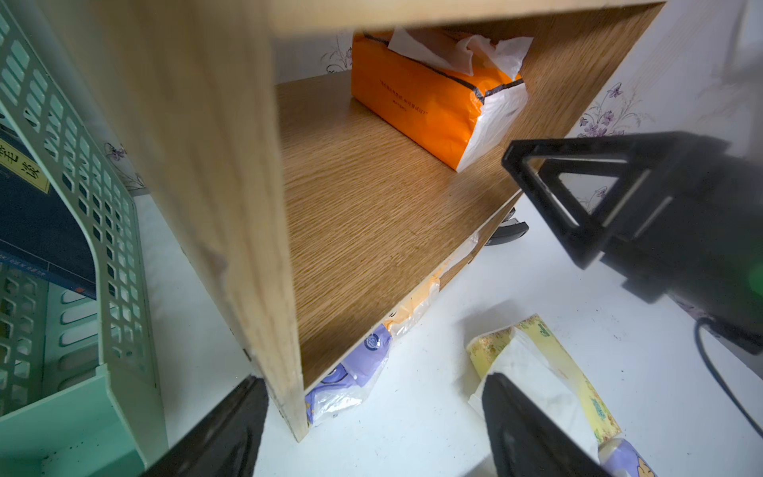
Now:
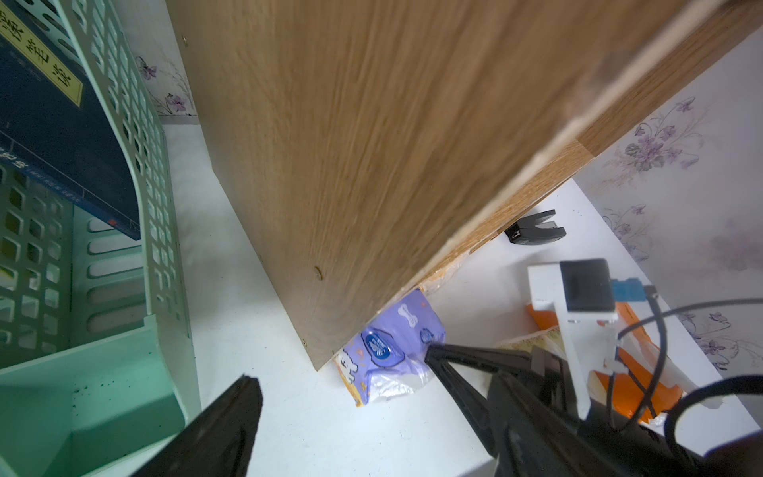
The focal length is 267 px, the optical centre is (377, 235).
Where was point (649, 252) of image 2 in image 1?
hidden
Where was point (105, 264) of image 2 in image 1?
[76, 331]
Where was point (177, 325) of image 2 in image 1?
[139, 375]
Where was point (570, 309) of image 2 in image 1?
moved
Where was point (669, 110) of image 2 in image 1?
[603, 98]
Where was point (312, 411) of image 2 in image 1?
[282, 443]
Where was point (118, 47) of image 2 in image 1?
[78, 139]
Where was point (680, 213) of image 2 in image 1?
hidden
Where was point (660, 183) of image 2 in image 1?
hidden
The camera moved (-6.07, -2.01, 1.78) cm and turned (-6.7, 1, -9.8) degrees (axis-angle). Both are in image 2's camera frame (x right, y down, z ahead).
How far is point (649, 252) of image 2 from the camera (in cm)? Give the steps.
In image 1: hidden, so can't triangulate
Depth: about 56.2 cm
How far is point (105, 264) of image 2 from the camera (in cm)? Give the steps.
In image 1: (76, 331)
Lens distortion: small
Corrected for the turn = (76, 331) rotated by (6.7, -1, 9.8) degrees = (63, 247)
Parallax in x = 63 - 105 = -42 px
Pixels from centre = 63 - 377 = -314 px
Depth = (focal length * move right - pixels from centre * move ahead) / parallax = (267 * (-6.07) - (-314) * 1.78) / (-42) = (-1620.69 - (-558.92)) / (-42) = -1061.77 / (-42) = 25.3 cm
